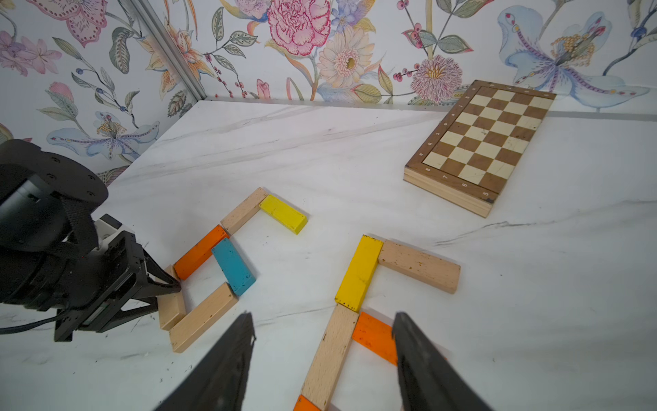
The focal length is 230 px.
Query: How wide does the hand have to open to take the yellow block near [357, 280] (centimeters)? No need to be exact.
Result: 3 centimeters.
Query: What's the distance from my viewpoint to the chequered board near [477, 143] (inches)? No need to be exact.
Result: 14 inches.
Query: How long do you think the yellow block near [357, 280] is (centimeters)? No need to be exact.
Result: 9 centimeters.
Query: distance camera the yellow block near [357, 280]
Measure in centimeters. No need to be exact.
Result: 28 centimeters.
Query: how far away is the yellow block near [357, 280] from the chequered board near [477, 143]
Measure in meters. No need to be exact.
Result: 0.26 meters.
